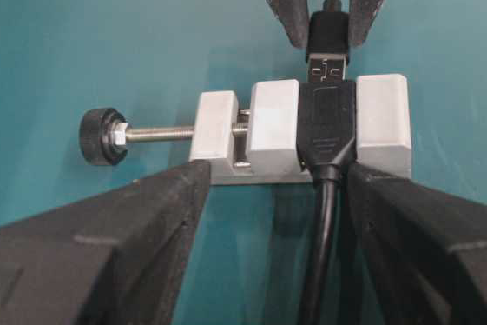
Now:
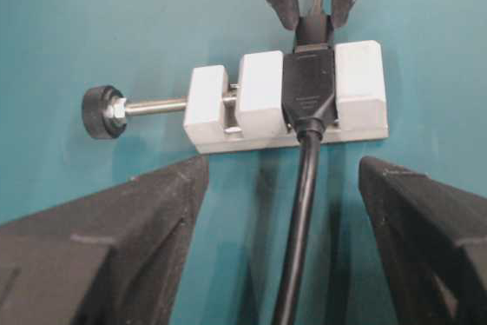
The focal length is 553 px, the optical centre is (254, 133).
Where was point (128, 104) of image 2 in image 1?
moved
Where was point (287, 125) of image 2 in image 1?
moved
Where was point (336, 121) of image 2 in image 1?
moved
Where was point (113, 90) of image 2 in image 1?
moved
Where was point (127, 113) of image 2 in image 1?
moved
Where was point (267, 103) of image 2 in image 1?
moved
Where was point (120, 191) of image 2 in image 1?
on the gripper
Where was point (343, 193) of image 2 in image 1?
hidden
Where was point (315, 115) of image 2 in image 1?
moved
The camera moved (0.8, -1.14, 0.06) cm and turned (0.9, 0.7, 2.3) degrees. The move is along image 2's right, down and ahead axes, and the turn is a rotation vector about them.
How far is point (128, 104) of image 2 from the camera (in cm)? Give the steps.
In image 1: it moved, so can't triangulate
Depth by eye ≈ 18.2 cm
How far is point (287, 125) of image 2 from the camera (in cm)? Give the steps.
In image 1: it moved, so can't triangulate
Depth by eye ≈ 16.6 cm
